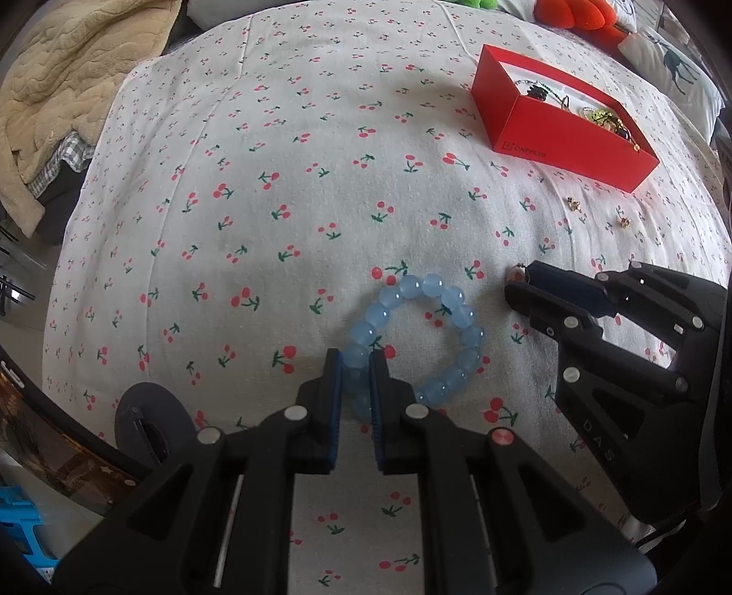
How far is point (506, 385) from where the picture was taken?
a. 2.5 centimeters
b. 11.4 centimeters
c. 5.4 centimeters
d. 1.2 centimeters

b. 11.4 centimeters

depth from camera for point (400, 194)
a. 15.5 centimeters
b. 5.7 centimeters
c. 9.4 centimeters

a. 15.5 centimeters

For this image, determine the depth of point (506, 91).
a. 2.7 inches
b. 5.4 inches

b. 5.4 inches

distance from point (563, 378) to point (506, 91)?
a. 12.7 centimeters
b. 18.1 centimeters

b. 18.1 centimeters

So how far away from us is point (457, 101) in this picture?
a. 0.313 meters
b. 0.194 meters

b. 0.194 meters

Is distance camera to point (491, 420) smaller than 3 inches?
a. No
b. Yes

a. No

